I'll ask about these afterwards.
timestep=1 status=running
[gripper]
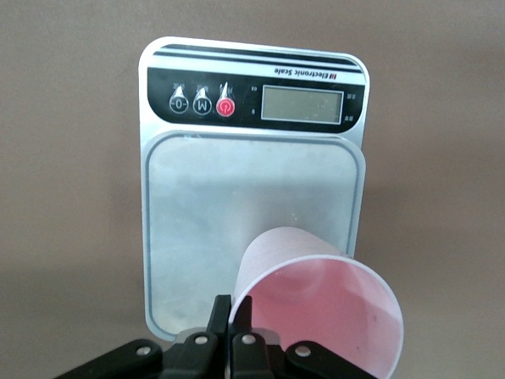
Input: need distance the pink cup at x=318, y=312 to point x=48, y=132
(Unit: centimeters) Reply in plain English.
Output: The distance is about 21.3 cm.
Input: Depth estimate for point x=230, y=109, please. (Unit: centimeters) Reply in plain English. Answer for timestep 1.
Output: Maybe 20.8 cm.
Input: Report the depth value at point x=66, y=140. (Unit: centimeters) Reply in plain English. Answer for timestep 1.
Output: Approximately 22.0 cm.
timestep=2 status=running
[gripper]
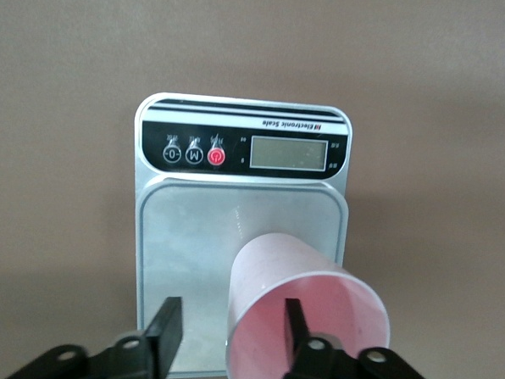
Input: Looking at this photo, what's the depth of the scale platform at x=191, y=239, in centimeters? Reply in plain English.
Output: It's roughly 21.8 cm from the lens.
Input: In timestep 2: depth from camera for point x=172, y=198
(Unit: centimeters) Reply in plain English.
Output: 21.0 cm or so.
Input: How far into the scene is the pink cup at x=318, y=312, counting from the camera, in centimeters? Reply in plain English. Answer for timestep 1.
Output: The camera is 20.8 cm from the pink cup at x=318, y=312.
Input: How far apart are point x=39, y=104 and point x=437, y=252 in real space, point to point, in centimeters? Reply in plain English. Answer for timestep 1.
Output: Close to 32.3 cm.
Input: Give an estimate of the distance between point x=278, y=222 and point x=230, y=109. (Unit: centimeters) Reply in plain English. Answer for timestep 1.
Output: Somewhere around 7.9 cm.
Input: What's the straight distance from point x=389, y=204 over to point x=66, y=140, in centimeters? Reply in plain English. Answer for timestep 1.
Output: approx 24.2 cm
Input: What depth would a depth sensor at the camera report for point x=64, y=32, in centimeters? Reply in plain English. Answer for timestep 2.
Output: Somewhere near 20.9 cm.
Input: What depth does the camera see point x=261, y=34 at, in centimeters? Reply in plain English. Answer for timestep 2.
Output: It's roughly 22.6 cm from the lens.
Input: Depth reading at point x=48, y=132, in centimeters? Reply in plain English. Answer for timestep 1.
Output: The camera is 21.7 cm from point x=48, y=132.
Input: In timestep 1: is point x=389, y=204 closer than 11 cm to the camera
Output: no
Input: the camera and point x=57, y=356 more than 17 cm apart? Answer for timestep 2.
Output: no
